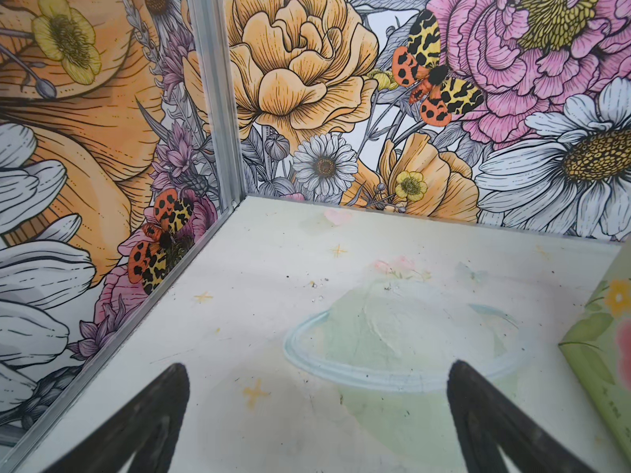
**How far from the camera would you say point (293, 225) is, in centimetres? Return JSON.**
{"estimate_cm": 46.5}

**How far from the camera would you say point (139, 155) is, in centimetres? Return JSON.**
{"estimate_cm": 34.2}

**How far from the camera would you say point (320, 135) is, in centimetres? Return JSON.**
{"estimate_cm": 48.9}

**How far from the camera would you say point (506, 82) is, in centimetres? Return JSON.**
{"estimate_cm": 38.6}

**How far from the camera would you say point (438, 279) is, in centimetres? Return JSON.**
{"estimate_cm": 36.9}

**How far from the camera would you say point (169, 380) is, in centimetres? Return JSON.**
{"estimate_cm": 8.7}

